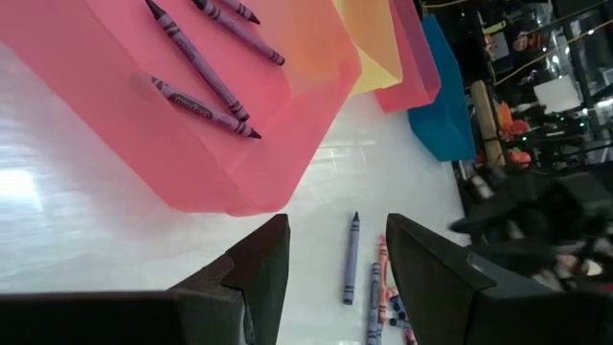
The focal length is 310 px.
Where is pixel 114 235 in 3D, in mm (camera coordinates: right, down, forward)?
(-93, 29, 147)

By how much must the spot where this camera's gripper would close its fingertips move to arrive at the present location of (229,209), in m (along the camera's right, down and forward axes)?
(-0.047, -0.003, 0.034)

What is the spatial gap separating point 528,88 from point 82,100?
4160 mm

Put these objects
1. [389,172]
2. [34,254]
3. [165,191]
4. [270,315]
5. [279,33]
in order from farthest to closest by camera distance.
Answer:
[389,172] > [279,33] > [165,191] > [34,254] > [270,315]

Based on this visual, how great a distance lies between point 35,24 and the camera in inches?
4.51

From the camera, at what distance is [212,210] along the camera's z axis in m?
0.153

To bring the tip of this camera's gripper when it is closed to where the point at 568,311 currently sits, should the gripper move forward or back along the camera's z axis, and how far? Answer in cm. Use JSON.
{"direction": "back", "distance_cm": 7.1}

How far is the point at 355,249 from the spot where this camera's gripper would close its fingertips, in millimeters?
211

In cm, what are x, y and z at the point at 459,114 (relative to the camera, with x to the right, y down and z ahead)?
(35.0, -14.2, 72.0)

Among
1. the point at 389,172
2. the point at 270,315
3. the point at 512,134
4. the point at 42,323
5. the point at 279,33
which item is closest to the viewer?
the point at 42,323

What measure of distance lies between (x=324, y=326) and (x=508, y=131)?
2.984 m

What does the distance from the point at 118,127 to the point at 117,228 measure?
0.049 m

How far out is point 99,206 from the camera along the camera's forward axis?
144 mm

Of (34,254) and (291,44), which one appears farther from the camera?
(291,44)

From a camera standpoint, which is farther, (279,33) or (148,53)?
(279,33)

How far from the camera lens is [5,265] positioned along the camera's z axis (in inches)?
4.53

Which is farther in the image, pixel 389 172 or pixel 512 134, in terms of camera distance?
pixel 512 134

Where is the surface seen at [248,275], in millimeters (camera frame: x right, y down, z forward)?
(-13, 21, 64)

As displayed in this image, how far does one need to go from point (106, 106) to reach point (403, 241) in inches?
5.00

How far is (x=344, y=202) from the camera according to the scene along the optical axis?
0.328m

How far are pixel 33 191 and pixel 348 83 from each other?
206mm

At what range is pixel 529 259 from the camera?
0.331 m

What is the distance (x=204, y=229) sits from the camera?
0.187 metres

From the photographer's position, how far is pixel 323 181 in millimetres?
304

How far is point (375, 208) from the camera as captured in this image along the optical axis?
0.388 meters

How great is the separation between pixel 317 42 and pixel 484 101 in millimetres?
2593

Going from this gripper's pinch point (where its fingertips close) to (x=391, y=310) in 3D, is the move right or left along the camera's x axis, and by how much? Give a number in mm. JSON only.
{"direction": "right", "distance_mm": 83}
